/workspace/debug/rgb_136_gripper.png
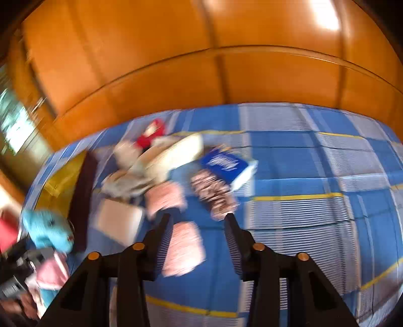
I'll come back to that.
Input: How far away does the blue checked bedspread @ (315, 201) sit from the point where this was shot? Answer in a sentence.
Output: The distance between the camera and the blue checked bedspread @ (315, 201) comes out to 6.9 in.
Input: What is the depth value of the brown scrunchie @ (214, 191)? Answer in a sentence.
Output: The distance from the camera to the brown scrunchie @ (214, 191) is 8.3 in.
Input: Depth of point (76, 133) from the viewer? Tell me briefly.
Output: The distance between the lens and point (76, 133) is 23.3 in.
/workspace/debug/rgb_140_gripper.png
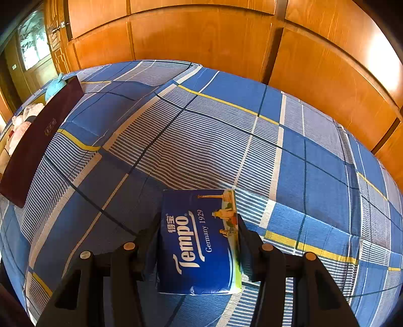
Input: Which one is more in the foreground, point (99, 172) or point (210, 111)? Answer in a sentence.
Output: Of point (99, 172) and point (210, 111), nearest the camera position is point (99, 172).
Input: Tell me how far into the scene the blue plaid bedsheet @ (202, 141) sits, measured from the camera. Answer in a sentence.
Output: The range from the camera to the blue plaid bedsheet @ (202, 141) is 6.5 in.
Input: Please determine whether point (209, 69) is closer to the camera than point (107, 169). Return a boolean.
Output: false
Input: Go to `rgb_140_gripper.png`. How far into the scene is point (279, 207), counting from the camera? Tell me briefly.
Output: Point (279, 207) has a depth from the camera of 5.1 in.
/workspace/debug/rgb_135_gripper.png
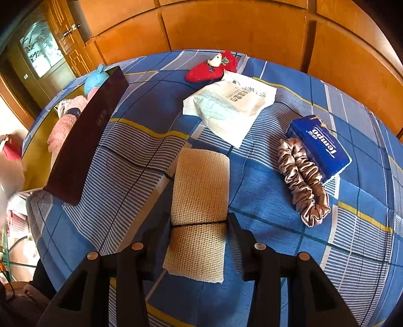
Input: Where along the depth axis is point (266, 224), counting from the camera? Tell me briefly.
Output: Point (266, 224) is at a depth of 4.6 in.
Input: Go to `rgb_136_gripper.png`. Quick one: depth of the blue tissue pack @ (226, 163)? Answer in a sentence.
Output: From where the picture was taken, the blue tissue pack @ (226, 163) is about 8.8 in away.
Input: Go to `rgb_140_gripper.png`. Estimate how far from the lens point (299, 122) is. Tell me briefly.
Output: Point (299, 122) has a depth from the camera of 7.9 in.
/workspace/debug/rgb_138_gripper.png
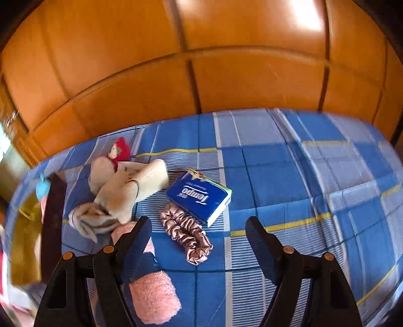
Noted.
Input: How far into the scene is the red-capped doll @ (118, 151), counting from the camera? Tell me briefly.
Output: The red-capped doll @ (118, 151) is at a depth of 10.6 in.
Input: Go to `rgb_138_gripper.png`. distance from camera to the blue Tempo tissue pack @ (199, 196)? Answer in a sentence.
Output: Relative to the camera, the blue Tempo tissue pack @ (199, 196) sits at a depth of 7.5 in.
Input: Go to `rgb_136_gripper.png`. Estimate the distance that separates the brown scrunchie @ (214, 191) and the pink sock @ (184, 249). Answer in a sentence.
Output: The segment joining the brown scrunchie @ (214, 191) and the pink sock @ (184, 249) has a length of 3.6 in.
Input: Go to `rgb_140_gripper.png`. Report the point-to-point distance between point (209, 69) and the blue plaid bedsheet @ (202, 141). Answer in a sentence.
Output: Point (209, 69) and the blue plaid bedsheet @ (202, 141) sit about 7.8 in from each other.
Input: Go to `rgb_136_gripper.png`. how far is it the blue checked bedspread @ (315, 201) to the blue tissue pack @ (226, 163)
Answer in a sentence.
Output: The actual distance between the blue checked bedspread @ (315, 201) and the blue tissue pack @ (226, 163) is close to 5.8 in.
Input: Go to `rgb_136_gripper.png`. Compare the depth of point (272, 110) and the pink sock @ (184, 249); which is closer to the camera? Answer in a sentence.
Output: For point (272, 110) versus the pink sock @ (184, 249), closer to the camera is the pink sock @ (184, 249).
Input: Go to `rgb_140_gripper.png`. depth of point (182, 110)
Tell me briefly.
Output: The range from the camera to point (182, 110) is 7.5 in.
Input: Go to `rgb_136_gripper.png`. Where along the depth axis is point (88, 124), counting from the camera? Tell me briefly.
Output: The photo places point (88, 124) at a depth of 21.3 in.
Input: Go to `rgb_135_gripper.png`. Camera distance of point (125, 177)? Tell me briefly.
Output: Point (125, 177) lies at roughly 6.1 in from the camera.
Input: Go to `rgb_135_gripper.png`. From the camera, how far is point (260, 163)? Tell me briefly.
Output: Along the camera's viewing axis, point (260, 163) is 5.6 in out.
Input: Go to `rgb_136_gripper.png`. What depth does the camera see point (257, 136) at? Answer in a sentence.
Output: The estimated depth of point (257, 136) from the camera is 11.2 in.
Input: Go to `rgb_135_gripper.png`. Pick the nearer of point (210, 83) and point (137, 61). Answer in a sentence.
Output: Between point (210, 83) and point (137, 61), the one that comes first in depth is point (210, 83).
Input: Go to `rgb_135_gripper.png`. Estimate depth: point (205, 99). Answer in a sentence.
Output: As far as I can tell, point (205, 99) is 6.1 in from the camera.
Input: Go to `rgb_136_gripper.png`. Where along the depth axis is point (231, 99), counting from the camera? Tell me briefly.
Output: The camera sees point (231, 99) at a depth of 15.9 in.
